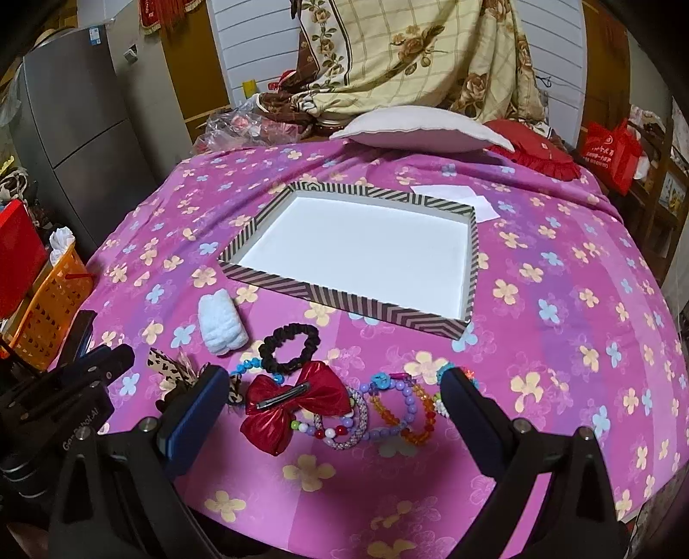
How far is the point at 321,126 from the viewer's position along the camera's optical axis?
0.833 metres

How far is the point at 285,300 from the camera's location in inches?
13.05

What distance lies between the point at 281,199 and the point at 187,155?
1.437m

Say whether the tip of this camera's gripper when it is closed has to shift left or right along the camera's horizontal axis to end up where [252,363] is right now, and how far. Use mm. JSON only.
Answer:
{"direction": "left", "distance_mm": 88}

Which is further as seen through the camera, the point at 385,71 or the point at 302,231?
the point at 385,71

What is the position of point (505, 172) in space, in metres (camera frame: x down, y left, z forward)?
(-0.277, -0.391, 0.455)

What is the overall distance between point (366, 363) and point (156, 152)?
6.261 feet

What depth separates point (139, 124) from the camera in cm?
110.4

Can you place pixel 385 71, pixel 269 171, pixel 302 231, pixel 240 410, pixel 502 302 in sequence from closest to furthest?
pixel 240 410 → pixel 502 302 → pixel 302 231 → pixel 269 171 → pixel 385 71

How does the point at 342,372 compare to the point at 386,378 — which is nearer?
the point at 386,378

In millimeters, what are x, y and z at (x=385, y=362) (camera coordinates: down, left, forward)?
(71, -55, 262)

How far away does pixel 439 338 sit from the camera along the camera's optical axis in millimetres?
270

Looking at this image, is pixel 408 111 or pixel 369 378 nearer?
pixel 369 378

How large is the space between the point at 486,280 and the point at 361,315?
0.180 m

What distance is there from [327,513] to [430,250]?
34.5cm

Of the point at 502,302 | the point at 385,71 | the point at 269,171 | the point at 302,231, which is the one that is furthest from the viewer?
the point at 385,71

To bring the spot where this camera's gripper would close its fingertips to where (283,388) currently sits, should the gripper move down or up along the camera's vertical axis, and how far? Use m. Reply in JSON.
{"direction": "down", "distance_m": 0.052}

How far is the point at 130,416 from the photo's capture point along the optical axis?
239mm

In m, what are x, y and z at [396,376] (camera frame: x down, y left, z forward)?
(0.079, -0.062, 0.241)

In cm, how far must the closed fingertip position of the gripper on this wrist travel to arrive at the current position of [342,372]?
14.0

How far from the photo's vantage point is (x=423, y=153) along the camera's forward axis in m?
0.558

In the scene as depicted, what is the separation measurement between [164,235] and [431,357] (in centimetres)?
57.0

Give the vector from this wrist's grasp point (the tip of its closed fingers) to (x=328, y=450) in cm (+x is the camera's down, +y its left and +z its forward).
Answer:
(10.7, 0.5, 8.2)

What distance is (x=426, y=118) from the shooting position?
1.554 ft

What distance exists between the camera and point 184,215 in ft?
1.750

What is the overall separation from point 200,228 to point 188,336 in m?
0.243

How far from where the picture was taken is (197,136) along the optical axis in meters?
1.171
